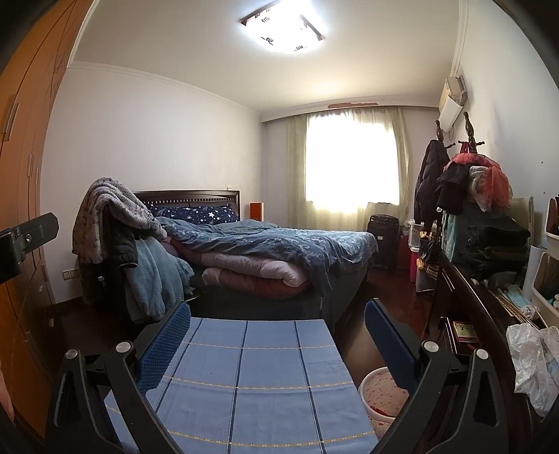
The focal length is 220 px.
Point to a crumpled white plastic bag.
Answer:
(531, 363)

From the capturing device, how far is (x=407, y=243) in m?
2.528

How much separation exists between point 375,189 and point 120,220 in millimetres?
3138

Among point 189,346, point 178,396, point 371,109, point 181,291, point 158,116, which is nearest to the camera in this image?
point 178,396

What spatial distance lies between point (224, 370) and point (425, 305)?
1.980 m

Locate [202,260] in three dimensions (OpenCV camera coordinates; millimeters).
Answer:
(-403, 112, 1110)

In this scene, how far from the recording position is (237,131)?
3.224m

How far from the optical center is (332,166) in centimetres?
319.3

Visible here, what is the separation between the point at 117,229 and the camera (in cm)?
71.3

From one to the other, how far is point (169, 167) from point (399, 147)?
323.4cm

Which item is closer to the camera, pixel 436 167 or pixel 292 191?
pixel 436 167

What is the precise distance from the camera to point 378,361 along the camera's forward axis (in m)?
1.056

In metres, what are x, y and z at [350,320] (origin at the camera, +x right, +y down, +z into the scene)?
(0.595, 0.646, 1.573)

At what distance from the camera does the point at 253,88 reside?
2606 mm

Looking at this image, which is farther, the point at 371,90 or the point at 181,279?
the point at 371,90

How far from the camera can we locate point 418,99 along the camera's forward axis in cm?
220.5

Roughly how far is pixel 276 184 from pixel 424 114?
9.441 feet

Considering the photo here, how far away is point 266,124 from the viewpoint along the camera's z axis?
3707 millimetres

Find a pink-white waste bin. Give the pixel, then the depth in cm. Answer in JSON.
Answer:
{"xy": [378, 394], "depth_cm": 52.6}

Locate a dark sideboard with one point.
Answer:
(471, 314)
